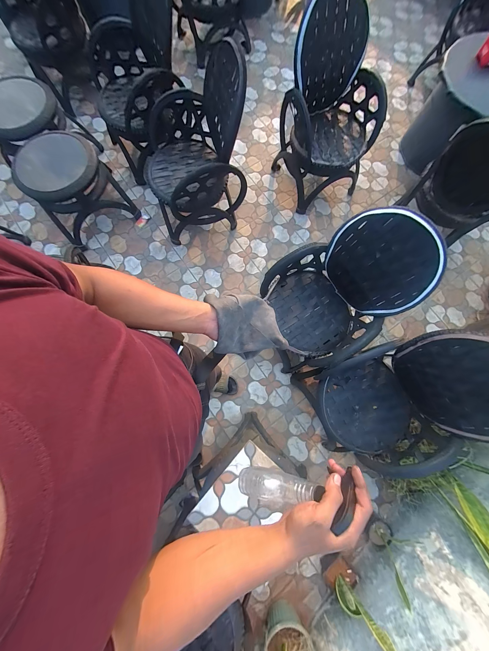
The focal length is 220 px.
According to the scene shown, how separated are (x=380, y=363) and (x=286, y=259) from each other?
0.702m

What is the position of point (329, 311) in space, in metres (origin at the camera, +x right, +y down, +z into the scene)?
(0.440, -0.074, 1.120)

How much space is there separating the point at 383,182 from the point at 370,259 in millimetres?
1209

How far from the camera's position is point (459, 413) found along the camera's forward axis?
32.60 inches

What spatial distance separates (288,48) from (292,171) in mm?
1249

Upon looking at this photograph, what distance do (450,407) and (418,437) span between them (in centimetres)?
21.9

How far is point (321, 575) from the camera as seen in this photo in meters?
1.093

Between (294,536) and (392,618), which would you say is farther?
(392,618)

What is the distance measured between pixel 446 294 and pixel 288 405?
1.328m

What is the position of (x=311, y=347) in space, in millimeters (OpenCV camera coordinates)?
(340, 112, 1090)

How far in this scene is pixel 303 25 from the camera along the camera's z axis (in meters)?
1.034

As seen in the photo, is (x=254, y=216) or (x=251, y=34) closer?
(x=254, y=216)

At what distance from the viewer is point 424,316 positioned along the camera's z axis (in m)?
1.459

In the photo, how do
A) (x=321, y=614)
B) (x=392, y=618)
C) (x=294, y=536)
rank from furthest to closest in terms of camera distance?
1. (x=321, y=614)
2. (x=392, y=618)
3. (x=294, y=536)

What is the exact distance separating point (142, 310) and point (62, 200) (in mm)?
1399

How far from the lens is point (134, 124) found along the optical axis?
4.299ft

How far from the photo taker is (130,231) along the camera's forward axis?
60.70 inches

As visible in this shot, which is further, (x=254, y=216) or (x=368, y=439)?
(x=254, y=216)

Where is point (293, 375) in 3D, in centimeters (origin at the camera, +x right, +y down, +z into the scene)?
(30.4, 31.4, 134.7)

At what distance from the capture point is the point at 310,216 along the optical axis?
5.092ft

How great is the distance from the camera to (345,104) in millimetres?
1334

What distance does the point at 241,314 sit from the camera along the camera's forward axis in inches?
19.19

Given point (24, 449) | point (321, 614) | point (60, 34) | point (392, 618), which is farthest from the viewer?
point (60, 34)
